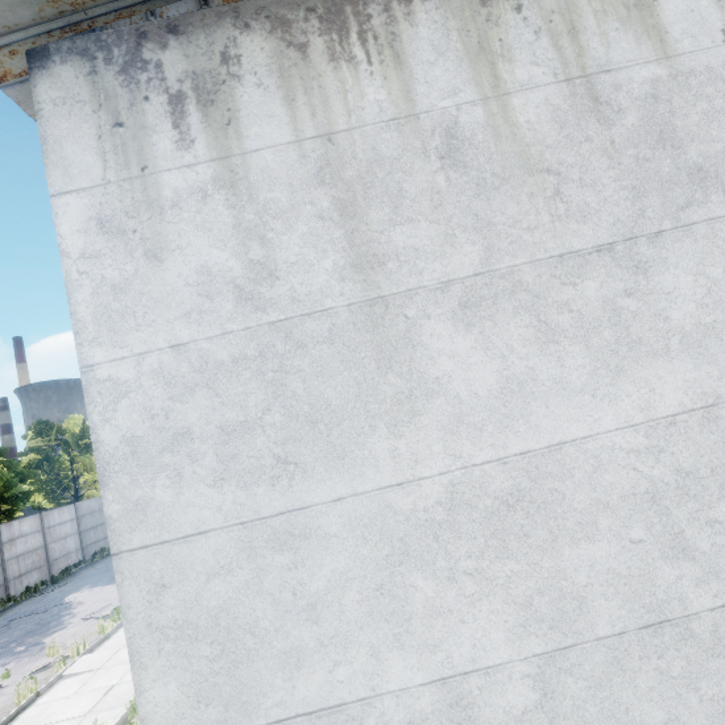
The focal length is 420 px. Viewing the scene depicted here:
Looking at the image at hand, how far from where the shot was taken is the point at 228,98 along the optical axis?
11.2ft

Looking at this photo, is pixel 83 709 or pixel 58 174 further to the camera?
pixel 83 709

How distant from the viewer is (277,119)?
3.40 metres

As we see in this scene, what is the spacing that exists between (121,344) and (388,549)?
8.07 feet

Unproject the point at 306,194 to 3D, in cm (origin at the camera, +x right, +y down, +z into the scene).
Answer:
(-44, -130, 332)

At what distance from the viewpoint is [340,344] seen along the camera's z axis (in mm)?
3150

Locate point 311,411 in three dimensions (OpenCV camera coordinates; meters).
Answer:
(-0.37, 0.36, 3.07)

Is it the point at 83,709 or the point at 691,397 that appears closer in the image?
the point at 691,397

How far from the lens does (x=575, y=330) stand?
3191 millimetres

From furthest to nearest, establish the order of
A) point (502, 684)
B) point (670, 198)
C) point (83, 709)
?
point (83, 709) → point (670, 198) → point (502, 684)

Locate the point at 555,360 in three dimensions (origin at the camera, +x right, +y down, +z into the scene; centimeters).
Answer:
(143, -1, 316)

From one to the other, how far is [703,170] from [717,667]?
11.9 feet

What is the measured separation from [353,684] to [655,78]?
202 inches

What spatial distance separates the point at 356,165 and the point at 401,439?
2150 mm

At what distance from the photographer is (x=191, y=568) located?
114 inches

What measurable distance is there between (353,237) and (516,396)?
1.70 meters

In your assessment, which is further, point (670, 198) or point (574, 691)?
point (670, 198)

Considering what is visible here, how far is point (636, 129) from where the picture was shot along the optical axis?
135 inches

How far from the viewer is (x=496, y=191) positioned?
3.34 metres

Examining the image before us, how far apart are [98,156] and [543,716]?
5.23 metres

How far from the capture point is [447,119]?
3.42 metres

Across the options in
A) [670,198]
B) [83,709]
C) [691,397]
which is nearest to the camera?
[691,397]

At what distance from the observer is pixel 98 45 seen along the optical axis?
3.47m
